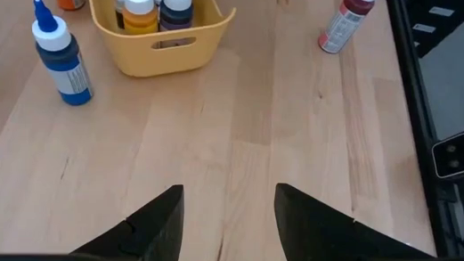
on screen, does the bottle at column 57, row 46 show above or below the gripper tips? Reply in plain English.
In the photo, the bottle at column 57, row 46 is above the gripper tips.
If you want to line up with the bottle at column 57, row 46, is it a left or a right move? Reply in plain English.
To bring the tool in line with the bottle at column 57, row 46, nudge it left.
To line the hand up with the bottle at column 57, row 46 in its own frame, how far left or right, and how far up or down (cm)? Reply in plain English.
In the gripper's own frame, pointing the fingers straight at the bottle at column 57, row 46 calls for a shift of 13.7 centimeters to the left and 5.4 centimeters up.
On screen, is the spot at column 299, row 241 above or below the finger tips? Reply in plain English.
In the picture, the spot at column 299, row 241 is below the finger tips.
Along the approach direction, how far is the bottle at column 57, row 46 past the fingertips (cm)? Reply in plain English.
Projected onto the approach axis, the distance from the fingertips to the bottle at column 57, row 46 comes to 16.2 centimeters.
